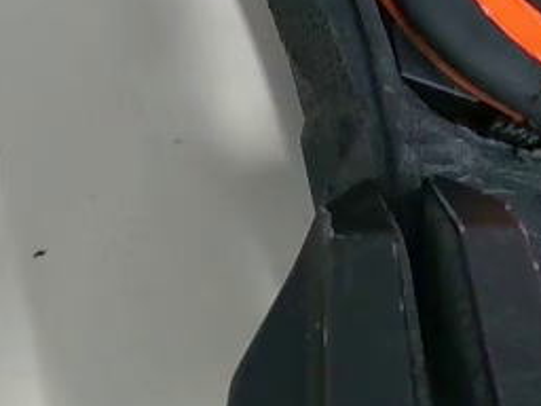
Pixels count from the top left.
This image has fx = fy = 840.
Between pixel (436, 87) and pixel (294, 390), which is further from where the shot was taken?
That would be pixel (436, 87).

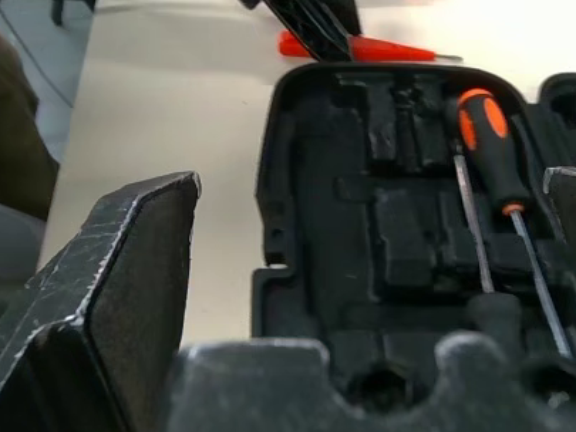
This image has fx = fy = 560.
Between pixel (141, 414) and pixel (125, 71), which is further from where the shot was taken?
That would be pixel (125, 71).

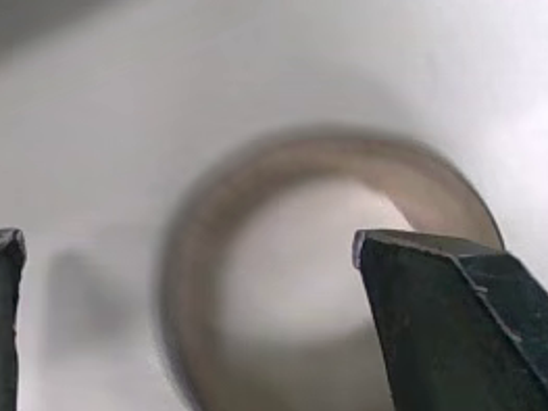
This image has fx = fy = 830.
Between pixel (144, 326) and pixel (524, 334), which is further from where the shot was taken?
That would be pixel (144, 326).

